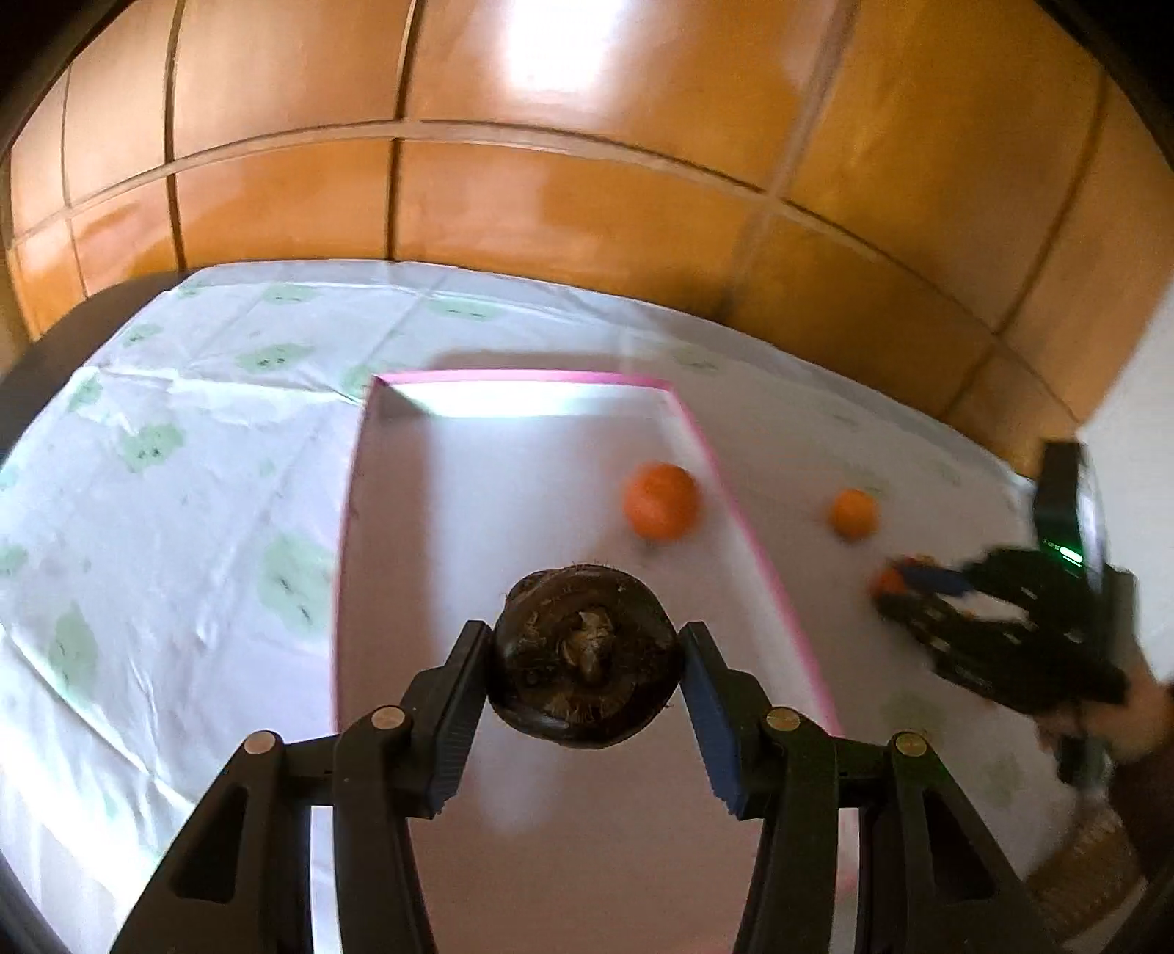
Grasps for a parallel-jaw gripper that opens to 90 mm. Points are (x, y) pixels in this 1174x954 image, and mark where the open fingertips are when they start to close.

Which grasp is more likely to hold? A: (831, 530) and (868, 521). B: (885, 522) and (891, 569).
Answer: A

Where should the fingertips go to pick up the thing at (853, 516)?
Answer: [[825, 484], [872, 561]]

